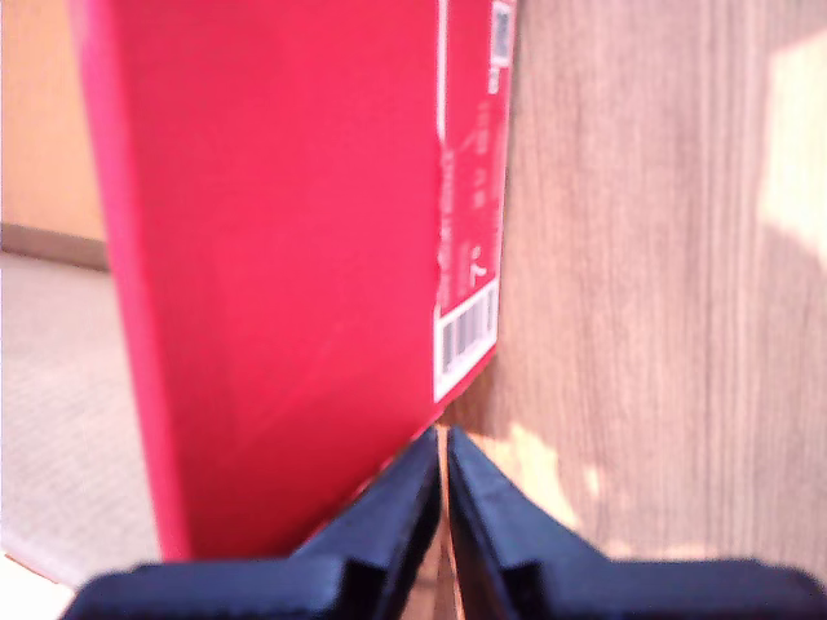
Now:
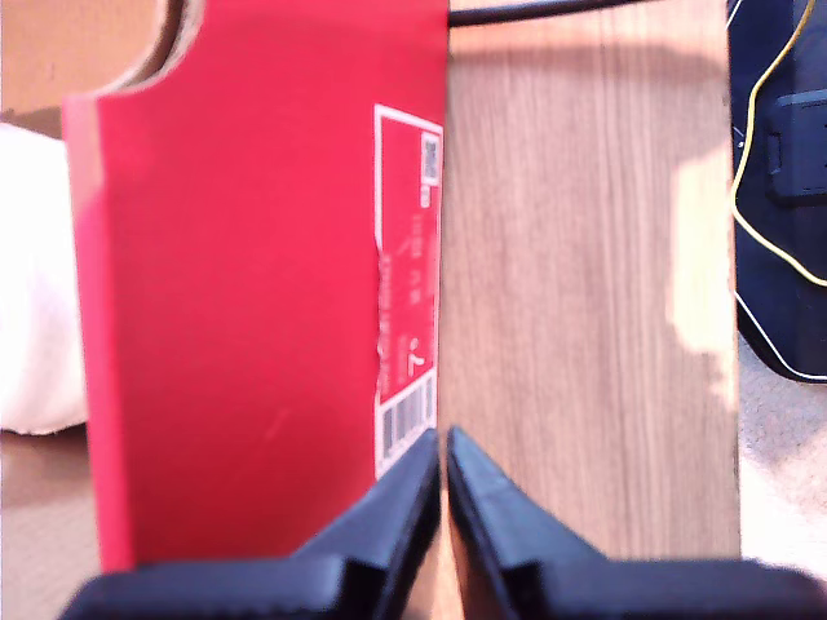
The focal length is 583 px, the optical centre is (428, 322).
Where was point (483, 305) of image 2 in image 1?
[553, 185]
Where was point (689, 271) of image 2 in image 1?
[804, 134]
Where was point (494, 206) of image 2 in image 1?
[569, 64]
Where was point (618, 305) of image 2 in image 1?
[713, 178]
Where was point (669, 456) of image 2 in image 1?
[762, 351]
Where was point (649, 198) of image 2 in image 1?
[760, 44]
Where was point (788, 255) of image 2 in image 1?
out of view
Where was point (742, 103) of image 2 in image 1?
out of view
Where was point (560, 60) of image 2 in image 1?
out of view
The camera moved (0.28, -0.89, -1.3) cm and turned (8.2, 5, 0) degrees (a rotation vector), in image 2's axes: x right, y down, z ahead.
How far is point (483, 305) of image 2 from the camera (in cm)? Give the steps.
Match in image 1: (553, 185)
Lens distortion: small
Without the rotation = (553, 185) rotated by (-8.2, -5, 0) degrees = (498, 272)
Disparity in y = 272 - 305 = -33 px
Pixels from centre = 272 - 322 = -50 px
Depth = (focal length * move down - pixels from centre * move ahead) / disparity = (583 * (-0.89) - (-50) * (-1.3)) / (-33) = (-518.87 - 65) / (-33) = -583.87 / (-33) = 17.7 cm
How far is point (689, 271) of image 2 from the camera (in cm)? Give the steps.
Match in image 1: (804, 134)
Lens distortion: small
Without the rotation = (804, 134) rotated by (-8.2, -5, 0) degrees = (725, 229)
Disparity in y = 229 - 271 = -42 px
Pixels from centre = 229 - 322 = -93 px
Depth = (focal length * move down - pixels from centre * move ahead) / disparity = (583 * (-0.89) - (-93) * (-1.3)) / (-42) = (-518.87 - 120.9) / (-42) = -639.77 / (-42) = 15.2 cm
